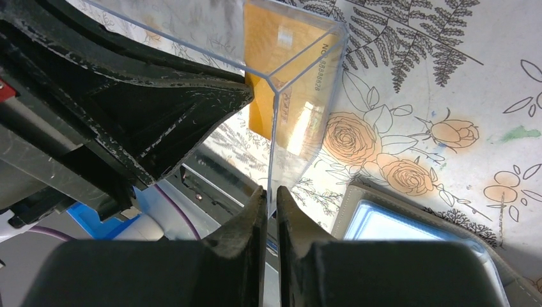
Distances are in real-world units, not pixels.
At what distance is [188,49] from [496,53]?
0.18 meters

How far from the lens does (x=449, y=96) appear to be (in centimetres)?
12.0

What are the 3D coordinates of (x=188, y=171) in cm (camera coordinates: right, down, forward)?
(-10.7, 1.9, 34.8)

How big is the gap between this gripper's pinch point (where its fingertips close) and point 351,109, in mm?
63

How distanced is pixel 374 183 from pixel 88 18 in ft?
0.58

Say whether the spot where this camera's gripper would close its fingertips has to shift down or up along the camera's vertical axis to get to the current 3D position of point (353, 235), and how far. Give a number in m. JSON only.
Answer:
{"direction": "down", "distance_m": 0.039}

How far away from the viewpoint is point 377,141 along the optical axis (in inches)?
6.20

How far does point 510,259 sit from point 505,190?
5.1cm

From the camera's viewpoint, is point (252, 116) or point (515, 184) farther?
point (252, 116)

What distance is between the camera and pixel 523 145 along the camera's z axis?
0.12m

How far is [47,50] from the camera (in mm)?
94

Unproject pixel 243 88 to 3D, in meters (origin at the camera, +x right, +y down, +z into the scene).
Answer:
(-0.018, -0.041, 0.166)

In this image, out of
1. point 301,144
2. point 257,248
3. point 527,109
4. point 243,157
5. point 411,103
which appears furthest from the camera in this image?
point 243,157

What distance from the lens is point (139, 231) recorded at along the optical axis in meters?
0.68

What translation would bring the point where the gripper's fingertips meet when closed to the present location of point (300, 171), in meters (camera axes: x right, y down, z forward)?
(0.021, -0.007, 0.063)

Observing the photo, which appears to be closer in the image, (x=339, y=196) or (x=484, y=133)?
(x=484, y=133)

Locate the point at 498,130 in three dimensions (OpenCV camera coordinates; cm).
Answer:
(9.6, -1.1, 11.7)

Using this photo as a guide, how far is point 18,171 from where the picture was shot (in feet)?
0.35

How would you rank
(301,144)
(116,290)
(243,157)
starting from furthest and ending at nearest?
(243,157) > (301,144) > (116,290)

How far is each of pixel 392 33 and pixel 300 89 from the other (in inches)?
2.22

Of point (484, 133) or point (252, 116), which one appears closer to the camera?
point (484, 133)

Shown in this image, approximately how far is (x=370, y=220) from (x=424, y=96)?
88mm

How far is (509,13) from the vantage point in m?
0.09

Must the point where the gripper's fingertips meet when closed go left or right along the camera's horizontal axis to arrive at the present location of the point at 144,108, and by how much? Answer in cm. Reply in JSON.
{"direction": "left", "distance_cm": 6.2}

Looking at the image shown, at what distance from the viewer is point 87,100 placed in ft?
0.36

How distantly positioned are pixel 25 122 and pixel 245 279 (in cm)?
9.2

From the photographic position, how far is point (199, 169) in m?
0.33
